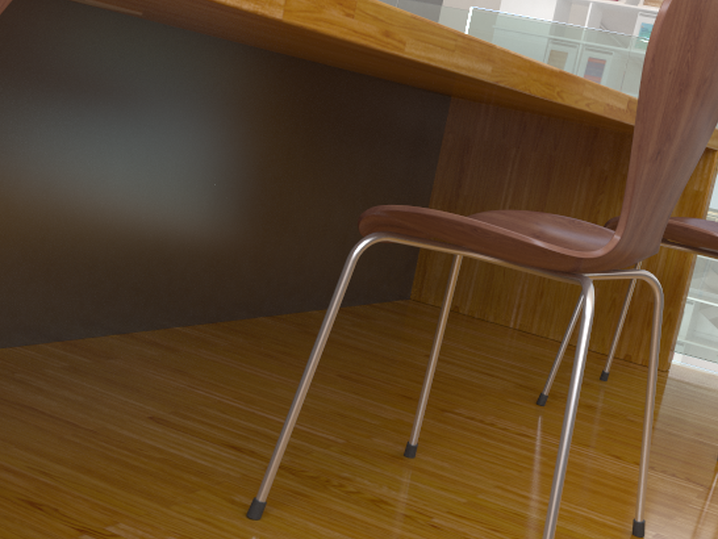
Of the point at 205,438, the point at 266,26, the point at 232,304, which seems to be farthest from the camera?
the point at 232,304

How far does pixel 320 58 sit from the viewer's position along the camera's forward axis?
211cm

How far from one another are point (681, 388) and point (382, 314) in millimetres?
741

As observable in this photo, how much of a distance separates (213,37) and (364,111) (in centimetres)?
61

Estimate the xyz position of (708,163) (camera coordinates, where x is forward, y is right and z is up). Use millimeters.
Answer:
(2763, 842, 256)

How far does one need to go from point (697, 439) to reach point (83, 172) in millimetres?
1225

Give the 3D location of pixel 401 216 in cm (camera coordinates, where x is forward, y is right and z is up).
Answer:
(131, 5, 6)

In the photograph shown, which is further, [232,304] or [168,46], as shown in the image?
[232,304]

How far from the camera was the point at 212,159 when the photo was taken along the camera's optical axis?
7.43 ft

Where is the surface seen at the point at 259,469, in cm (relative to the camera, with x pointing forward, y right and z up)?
(156, -13, -27)

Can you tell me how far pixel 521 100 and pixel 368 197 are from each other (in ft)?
2.80

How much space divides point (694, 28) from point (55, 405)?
3.30 ft

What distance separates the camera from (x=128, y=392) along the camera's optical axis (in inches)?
70.8

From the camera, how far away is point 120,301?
7.00 ft

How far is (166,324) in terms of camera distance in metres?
2.26

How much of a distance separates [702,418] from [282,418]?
1.02 m

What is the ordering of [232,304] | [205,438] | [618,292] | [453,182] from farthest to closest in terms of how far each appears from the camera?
[453,182] → [618,292] → [232,304] → [205,438]

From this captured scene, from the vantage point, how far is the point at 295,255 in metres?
2.61

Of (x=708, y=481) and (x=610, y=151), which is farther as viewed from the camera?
(x=610, y=151)

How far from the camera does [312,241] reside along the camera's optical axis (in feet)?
8.71

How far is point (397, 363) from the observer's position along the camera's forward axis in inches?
92.6

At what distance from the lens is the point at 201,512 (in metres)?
1.37

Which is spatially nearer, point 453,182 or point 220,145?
point 220,145
